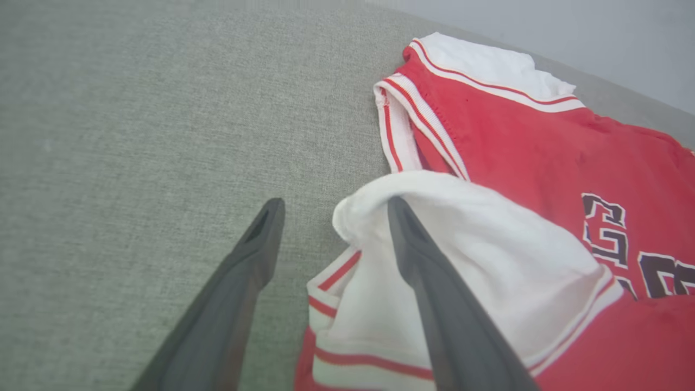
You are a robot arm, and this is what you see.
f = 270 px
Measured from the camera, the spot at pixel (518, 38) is 46 centimeters away.
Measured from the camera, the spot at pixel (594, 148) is 21 centimeters away.
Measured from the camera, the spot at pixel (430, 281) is 7 centimeters away.
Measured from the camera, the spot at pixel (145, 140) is 14 centimeters away.
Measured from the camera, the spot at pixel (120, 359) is 9 centimeters away.
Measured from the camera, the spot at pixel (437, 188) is 11 centimeters away.
